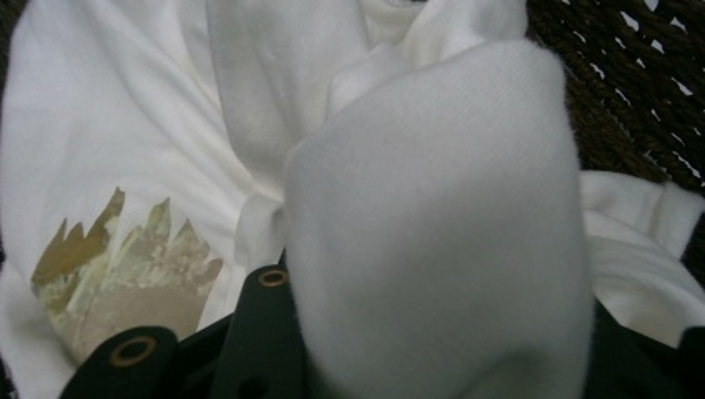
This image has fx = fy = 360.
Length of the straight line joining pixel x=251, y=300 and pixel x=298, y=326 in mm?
roughly 12 millimetres
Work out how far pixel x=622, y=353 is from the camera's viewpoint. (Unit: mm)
It's roughly 62 millimetres from the lens.
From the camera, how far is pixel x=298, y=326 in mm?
67 millimetres, roughly.
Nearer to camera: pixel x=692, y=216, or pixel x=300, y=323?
Closer: pixel x=300, y=323
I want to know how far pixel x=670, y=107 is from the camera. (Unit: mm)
I'd estimate 138 millimetres.
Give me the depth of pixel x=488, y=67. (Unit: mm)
Estimated at 54 millimetres.
